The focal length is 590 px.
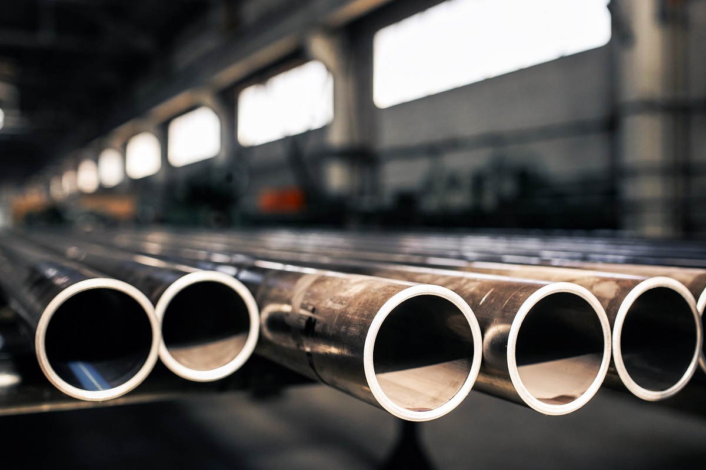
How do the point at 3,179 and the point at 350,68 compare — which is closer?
the point at 350,68

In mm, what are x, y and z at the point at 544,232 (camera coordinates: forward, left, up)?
(3982, -1285, 20)

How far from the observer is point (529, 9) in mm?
6805

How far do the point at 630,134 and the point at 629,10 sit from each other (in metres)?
1.17

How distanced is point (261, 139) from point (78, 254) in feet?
36.2

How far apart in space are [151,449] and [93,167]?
24870 mm

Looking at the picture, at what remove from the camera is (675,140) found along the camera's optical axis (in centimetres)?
588

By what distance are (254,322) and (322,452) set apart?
4.06 ft

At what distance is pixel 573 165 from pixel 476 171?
1.43m

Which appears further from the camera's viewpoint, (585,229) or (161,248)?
(585,229)

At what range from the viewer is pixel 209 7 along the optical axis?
12.0m

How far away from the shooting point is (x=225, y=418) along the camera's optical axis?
7.52ft

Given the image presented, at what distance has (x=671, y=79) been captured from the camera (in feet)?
19.1

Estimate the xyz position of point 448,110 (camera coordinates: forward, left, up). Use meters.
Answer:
(8.35, -1.34, 1.75)

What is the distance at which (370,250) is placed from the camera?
6.33 ft

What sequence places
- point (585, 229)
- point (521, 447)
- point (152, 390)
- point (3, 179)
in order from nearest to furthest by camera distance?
point (152, 390)
point (521, 447)
point (585, 229)
point (3, 179)

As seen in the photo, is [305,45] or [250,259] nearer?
[250,259]

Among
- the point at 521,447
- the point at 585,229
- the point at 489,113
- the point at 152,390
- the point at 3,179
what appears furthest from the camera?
the point at 3,179

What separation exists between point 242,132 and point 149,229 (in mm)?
8483

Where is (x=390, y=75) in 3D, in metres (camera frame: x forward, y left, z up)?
(9.27, -0.58, 2.49)

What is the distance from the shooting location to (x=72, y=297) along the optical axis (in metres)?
1.05

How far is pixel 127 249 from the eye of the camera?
1970mm

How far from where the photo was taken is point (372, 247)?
6.79 feet
